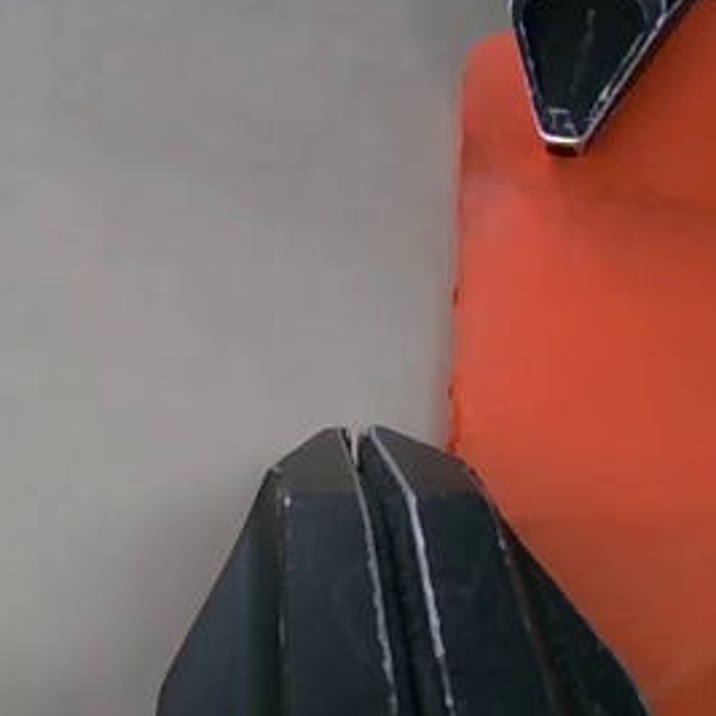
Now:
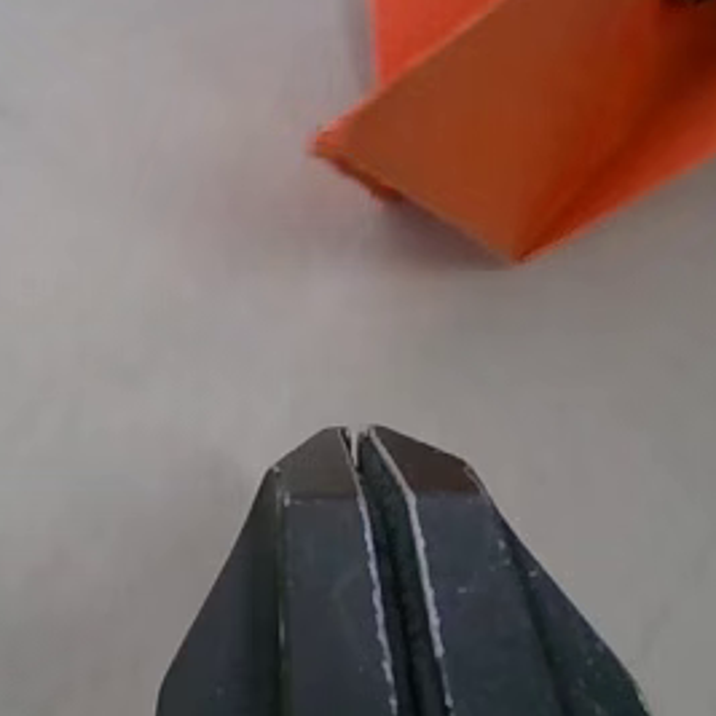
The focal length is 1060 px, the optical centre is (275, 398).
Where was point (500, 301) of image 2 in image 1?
hidden
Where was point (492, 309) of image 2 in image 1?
hidden
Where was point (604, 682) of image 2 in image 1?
on the gripper
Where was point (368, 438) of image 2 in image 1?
on the gripper
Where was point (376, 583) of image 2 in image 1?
on the gripper
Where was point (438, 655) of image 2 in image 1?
on the gripper
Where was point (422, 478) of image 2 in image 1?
on the gripper
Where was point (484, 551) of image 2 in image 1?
on the gripper
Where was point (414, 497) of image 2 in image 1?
on the gripper
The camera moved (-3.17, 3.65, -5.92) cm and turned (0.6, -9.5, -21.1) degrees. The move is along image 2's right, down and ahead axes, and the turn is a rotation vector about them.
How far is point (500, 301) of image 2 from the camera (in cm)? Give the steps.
In image 1: hidden, so can't triangulate
Depth by eye ~ 16.4 cm
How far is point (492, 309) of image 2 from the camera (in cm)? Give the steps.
In image 1: hidden, so can't triangulate
Depth by eye ~ 16.3 cm
